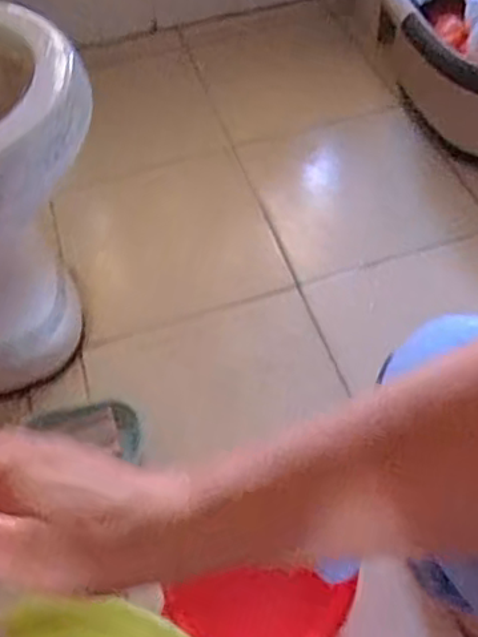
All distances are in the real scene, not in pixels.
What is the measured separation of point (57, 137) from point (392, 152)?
2.099 feet

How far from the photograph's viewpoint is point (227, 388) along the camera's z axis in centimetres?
96.7

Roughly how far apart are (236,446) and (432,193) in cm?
46.5

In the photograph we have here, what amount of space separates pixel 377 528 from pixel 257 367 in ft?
2.10

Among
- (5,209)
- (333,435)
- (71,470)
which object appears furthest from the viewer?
(333,435)

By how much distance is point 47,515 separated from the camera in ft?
1.00

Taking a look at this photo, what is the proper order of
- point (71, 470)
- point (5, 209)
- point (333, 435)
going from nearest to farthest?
1. point (71, 470)
2. point (5, 209)
3. point (333, 435)

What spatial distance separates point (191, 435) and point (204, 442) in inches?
0.69

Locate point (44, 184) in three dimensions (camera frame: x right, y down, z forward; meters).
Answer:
(-0.184, -0.127, 0.708)

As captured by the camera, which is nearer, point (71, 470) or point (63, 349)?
point (71, 470)

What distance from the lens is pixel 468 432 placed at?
0.33m

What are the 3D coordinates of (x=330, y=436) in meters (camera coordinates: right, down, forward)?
(0.111, 0.139, 0.958)

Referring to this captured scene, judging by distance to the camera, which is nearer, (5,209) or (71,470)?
(71,470)

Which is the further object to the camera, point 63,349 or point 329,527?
point 63,349

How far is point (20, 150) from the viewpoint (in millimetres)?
656

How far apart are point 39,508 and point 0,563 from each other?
0.88 inches

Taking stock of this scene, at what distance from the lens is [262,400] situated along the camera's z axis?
967 millimetres

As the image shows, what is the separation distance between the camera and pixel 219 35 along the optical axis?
1372mm

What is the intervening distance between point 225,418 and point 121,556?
2.113ft

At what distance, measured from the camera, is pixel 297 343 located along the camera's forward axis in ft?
3.27

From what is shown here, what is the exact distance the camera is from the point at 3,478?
1.049ft

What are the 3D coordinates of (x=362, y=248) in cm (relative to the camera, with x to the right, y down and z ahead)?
(17.3, -9.9, 106.3)

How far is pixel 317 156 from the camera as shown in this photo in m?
1.18
